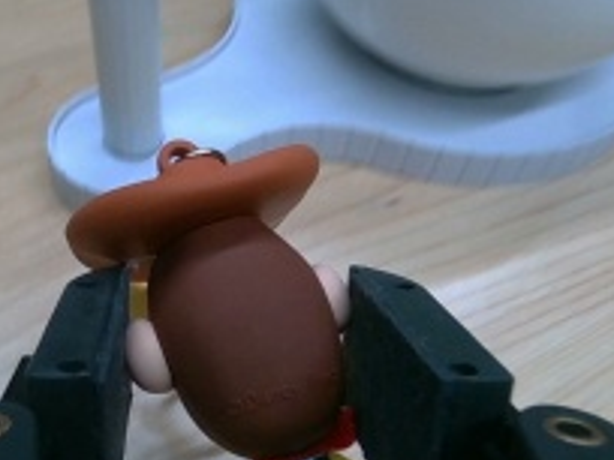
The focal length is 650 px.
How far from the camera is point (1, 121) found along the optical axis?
22.9 cm

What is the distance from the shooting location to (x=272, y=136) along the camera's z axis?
0.23 metres

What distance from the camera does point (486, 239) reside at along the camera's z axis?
0.23 m

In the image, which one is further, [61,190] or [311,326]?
[61,190]

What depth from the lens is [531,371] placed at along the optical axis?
20.3cm

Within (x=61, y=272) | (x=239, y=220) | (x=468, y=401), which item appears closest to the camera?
(x=468, y=401)

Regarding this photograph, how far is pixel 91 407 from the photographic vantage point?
0.07 metres

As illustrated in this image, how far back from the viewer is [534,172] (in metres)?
0.25

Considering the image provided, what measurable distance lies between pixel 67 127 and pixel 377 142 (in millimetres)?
107

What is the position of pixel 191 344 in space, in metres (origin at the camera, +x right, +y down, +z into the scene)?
(-0.016, 0.016, 0.087)

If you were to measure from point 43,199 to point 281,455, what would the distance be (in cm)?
15.5

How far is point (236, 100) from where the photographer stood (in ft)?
0.78

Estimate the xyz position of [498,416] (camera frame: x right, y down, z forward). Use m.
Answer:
(0.020, 0.021, 0.075)

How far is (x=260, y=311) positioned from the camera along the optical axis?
90mm

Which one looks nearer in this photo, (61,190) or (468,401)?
(468,401)

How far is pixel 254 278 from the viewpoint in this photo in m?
0.09

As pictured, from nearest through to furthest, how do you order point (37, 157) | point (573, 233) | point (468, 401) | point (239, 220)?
1. point (468, 401)
2. point (239, 220)
3. point (37, 157)
4. point (573, 233)

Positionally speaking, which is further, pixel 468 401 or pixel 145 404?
pixel 145 404

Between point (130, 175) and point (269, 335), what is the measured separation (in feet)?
0.43

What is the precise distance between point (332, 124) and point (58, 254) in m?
0.10

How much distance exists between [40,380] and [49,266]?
0.452ft

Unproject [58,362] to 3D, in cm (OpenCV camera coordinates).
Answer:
(-2.8, 1.5, 6.9)

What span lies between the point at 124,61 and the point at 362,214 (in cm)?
9.4
